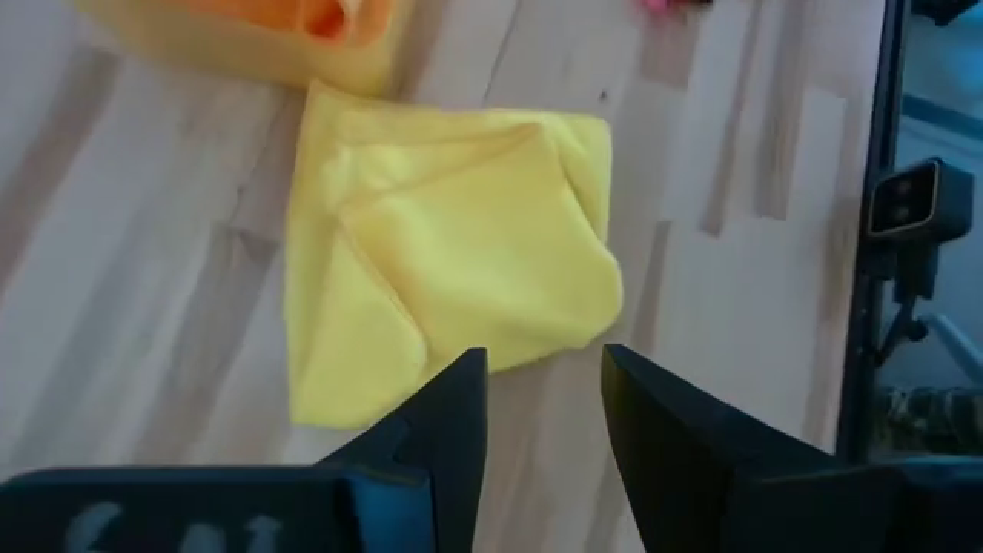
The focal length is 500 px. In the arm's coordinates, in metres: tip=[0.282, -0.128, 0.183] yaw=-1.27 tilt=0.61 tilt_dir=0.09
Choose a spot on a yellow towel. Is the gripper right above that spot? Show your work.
Yellow towel: pixel (449, 255)
Going straight down, the gripper lands at: (468, 394)
Gap right in the image: about -0.014 m
Gap up in the image: about 0.074 m
Image right, in the arm's axes = (cos(yaw), sin(yaw)) = (cos(-1.27), sin(-1.27)) = (0.296, -0.955)
Image up, in the arm's axes = (-sin(yaw), cos(yaw)) = (0.955, 0.296)
Move = gap right * image right + gap up * image up = -0.014 * (0.296, -0.955) + 0.074 * (0.955, 0.296) = (0.067, 0.035) m
Target = tip + move = (0.282, -0.128) + (0.067, 0.035) = (0.349, -0.093) m
Length of the move = sqrt(0.067^2 + 0.035^2) = 0.076 m
Lined up (within 0.02 m)? 0.076 >= 0.02, so no
